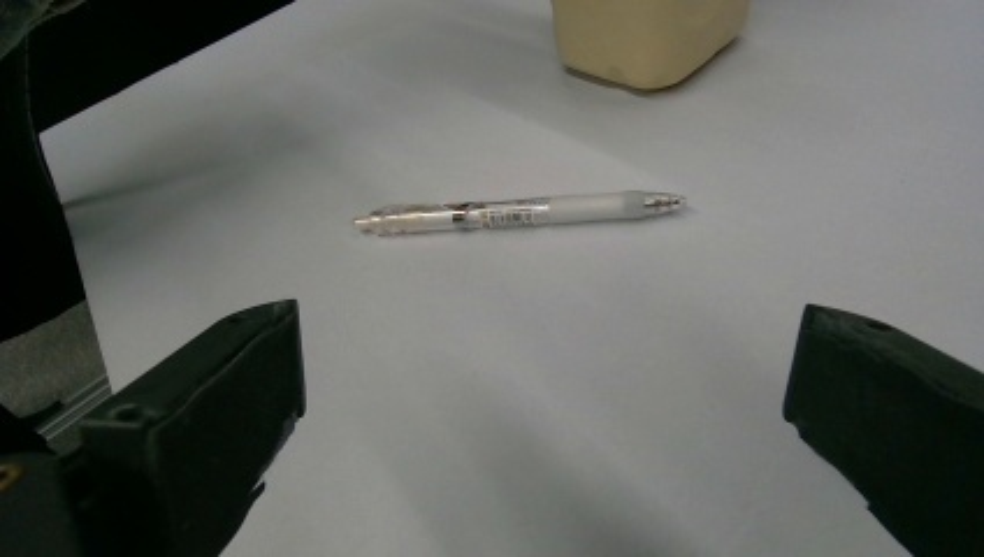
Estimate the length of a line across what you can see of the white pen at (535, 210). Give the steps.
Actual size ≈ 14.6 cm
Opposite edges: (356, 222), (685, 201)
Size in the image = sqrt((685 - 356)^2 + (222 - 201)^2) = 330 px
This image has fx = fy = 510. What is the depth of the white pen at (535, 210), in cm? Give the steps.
Depth = focal length * actual size / size in the image = 510 * 14.6 / 330 = 22.6 cm
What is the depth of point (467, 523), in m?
0.148
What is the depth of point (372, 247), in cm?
23.7
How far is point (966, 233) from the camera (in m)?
0.162
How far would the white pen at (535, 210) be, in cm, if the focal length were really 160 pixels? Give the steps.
Depth = focal length * actual size / size in the image = 160 * 14.6 / 330 = 7.1 cm
